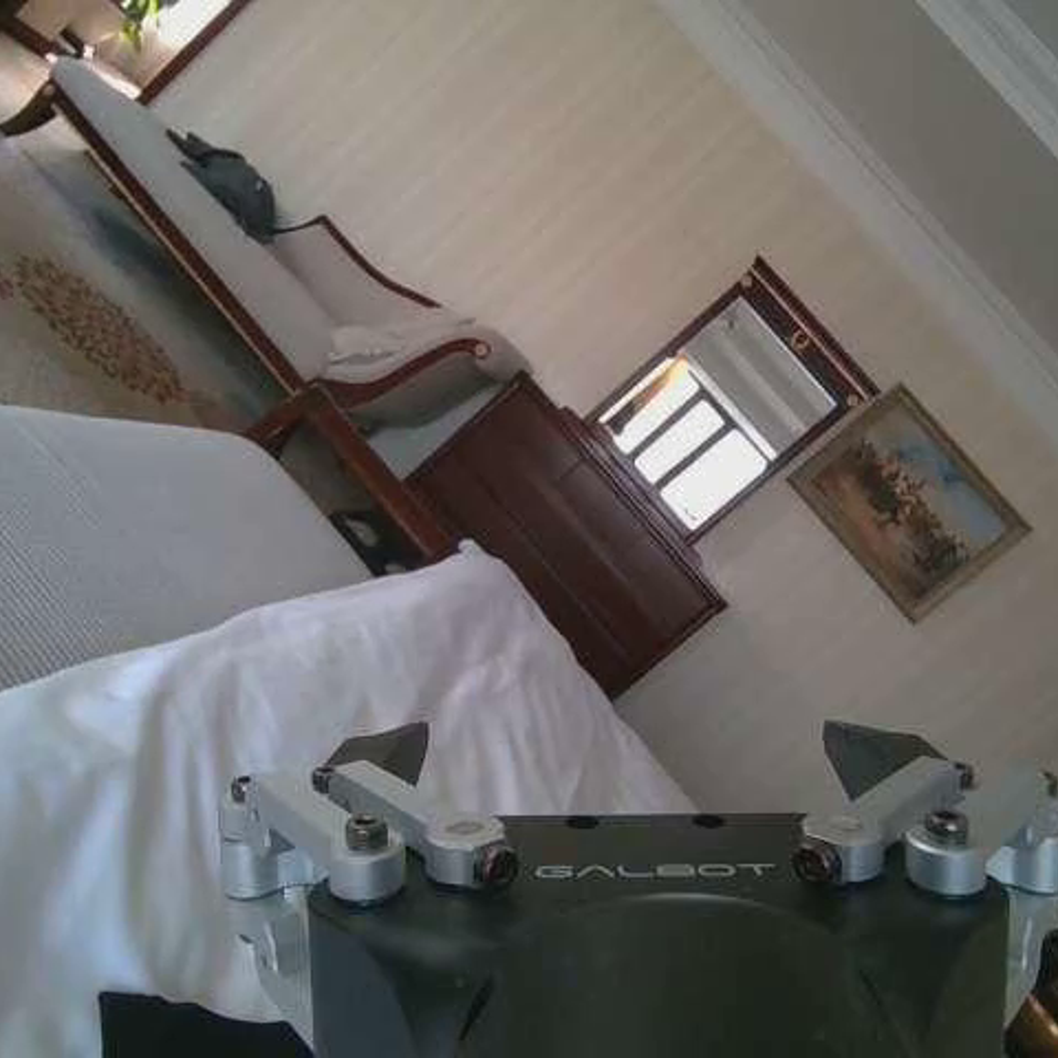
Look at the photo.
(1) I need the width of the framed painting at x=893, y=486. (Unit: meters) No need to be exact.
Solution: About 0.8 m.
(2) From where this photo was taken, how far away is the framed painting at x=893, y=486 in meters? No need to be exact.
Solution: 3.6 m.
